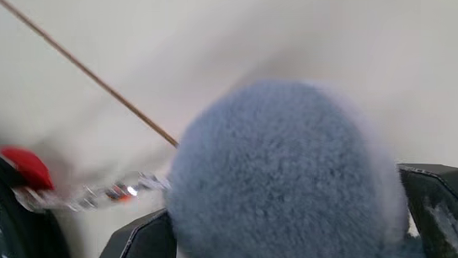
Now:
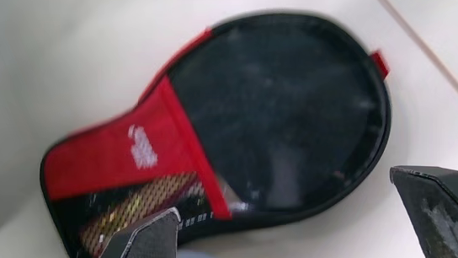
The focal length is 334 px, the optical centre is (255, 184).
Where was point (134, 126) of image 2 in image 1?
out of view
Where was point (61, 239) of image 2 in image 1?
out of view
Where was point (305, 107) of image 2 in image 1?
out of view
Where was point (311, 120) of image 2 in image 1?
out of view
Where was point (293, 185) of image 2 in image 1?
out of view
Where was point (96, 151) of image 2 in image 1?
out of view
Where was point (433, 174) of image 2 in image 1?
on the gripper
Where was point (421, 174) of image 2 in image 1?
on the gripper
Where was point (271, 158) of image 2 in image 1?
out of view
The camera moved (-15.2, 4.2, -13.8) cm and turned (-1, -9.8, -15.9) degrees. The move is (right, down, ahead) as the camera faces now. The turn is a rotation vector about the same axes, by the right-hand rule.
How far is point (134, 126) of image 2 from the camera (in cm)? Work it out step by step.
Match in image 1: out of view, so can't triangulate
Depth by eye: about 26.3 cm
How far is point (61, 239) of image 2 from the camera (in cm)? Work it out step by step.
Match in image 1: out of view, so can't triangulate
Depth by eye: about 25.5 cm
